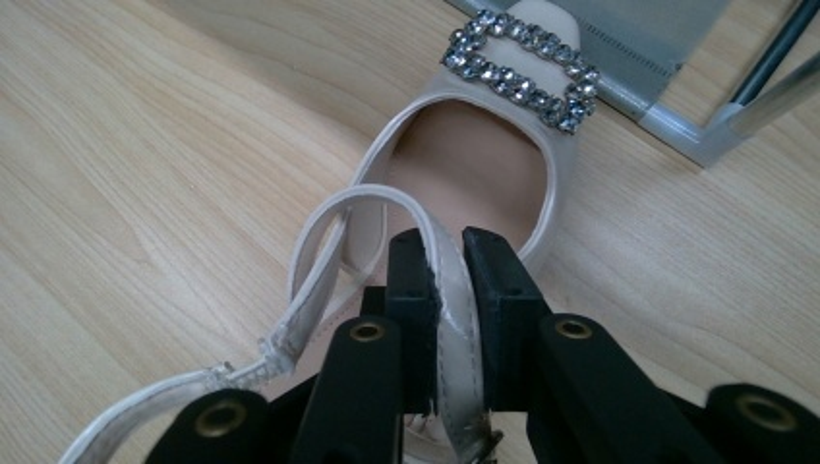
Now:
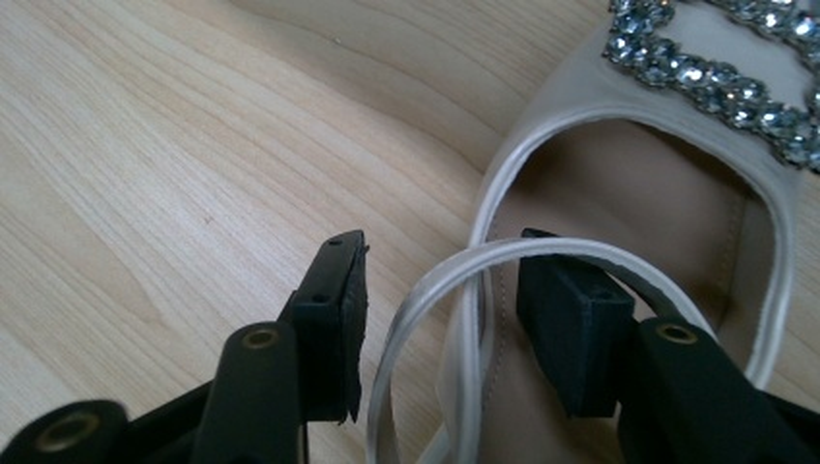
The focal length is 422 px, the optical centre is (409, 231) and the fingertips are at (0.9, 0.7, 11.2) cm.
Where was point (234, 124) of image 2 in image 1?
[217, 121]
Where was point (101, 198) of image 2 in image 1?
[112, 172]
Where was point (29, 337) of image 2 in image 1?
[43, 275]
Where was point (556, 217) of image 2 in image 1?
[427, 171]
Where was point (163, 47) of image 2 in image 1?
[169, 69]
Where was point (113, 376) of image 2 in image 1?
[108, 305]
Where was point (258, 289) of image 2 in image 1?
[225, 236]
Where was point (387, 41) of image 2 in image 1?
[329, 68]
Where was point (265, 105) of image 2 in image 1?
[240, 109]
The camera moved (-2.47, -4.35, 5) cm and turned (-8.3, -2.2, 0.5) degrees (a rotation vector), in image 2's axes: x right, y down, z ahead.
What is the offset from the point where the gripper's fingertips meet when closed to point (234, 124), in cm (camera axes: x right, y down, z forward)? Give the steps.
Match in image 1: (217, 121)
Lens distortion: small
Without the rotation = (217, 121) rotated by (8.3, 2.2, -0.5) degrees = (226, 57)
Disparity in y = 57 − 124 = -67 px
Pixels from centre = 57 − 231 = -174 px
Depth = (focal length × move down − pixels from centre × move ahead) ÷ disparity = (422 × (-4.35) − (-174) × 5) ÷ (-67) = (-1835.7 − (-870)) ÷ (-67) = -965.7 ÷ (-67) = 14.4 cm
Right of the camera = (x − centre x) × depth ÷ focal length = (234 − 409) × 14.4 ÷ 422 = -6.0 cm
Down from the camera = (y − centre y) × depth ÷ focal length = (124 − 231) × 14.4 ÷ 422 = -3.7 cm
Offset = (right, down, depth) − fingertips = (-6.0, -3.7, 14.4) − (0.9, 0.7, 11.2) = (-6.9, -4.4, 3.2) cm
Would closing now pinch that exact spot? no
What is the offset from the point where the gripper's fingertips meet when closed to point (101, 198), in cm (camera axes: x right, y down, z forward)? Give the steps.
Match in image 1: (112, 172)
Lens distortion: small
Without the rotation = (112, 172) rotated by (8.3, 2.2, -0.5) degrees = (126, 113)
Disparity in y = 113 − 198 = -85 px
Pixels from centre = 113 − 231 = -118 px
Depth = (focal length × move down − pixels from centre × move ahead) ÷ disparity = (422 × (-4.35) − (-118) × 5) ÷ (-85) = (-1835.7 − (-590)) ÷ (-85) = -1245.7 ÷ (-85) = 14.7 cm
Right of the camera = (x − centre x) × depth ÷ focal length = (101 − 409) × 14.7 ÷ 422 = -10.7 cm
Down from the camera = (y − centre y) × depth ÷ focal length = (198 − 231) × 14.7 ÷ 422 = -1.1 cm
Offset = (right, down, depth) − fingertips = (-10.7, -1.1, 14.7) − (0.9, 0.7, 11.2) = (-11.6, -1.8, 3.5) cm
Would closing now pinch that exact spot? no
